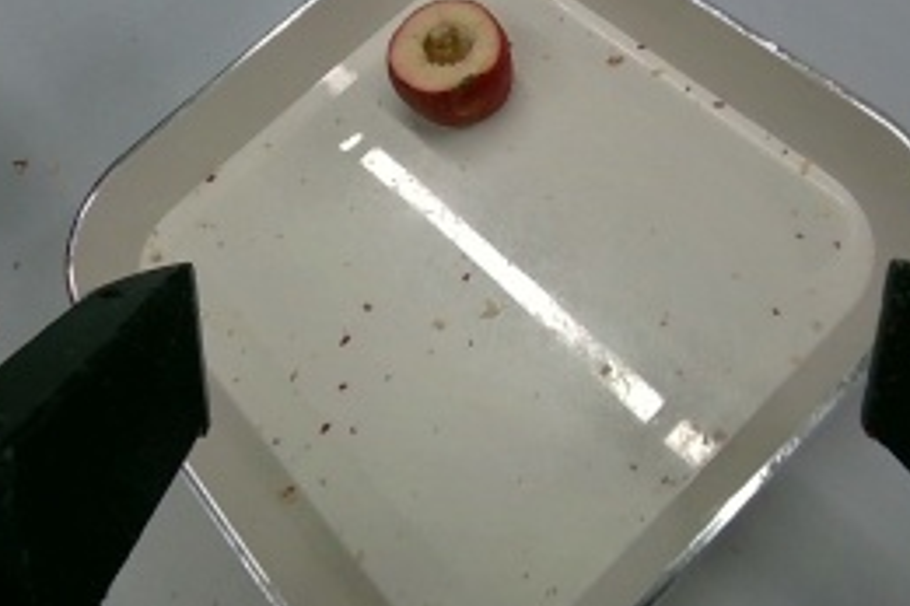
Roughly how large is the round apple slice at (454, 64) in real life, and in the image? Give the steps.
Physical size ≈ 3.0 cm
Opposite edges: (408, 18), (497, 107)
Size in pixels = sqrt((497 - 408)^2 + (107 - 18)^2) = 126 px
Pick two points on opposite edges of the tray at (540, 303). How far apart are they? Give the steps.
Physical size ≈ 15.6 cm
Opposite edges: (234, 544), (722, 17)
Size in pixels = sqrt((722 - 234)^2 + (544 - 17)^2) = 718 px
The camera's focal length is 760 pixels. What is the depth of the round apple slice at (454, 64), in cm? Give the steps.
Distance from the camera = focal length * physical size / size in pixels = 760 * 3.0 / 126 = 18.1 cm
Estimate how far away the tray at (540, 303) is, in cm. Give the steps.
Distance from the camera = focal length * physical size / size in pixels = 760 * 15.6 / 718 = 16.5 cm
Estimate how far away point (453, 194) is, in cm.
18.2
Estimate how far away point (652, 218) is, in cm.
17.1
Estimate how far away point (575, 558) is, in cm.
14.6
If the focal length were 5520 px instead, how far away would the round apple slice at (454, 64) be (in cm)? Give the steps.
Distance from the camera = focal length * physical size / size in pixels = 5520 * 3.0 / 126 = 131.4 cm
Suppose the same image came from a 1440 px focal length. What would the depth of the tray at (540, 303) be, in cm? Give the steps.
Distance from the camera = focal length * physical size / size in pixels = 1440 * 15.6 / 718 = 31.3 cm
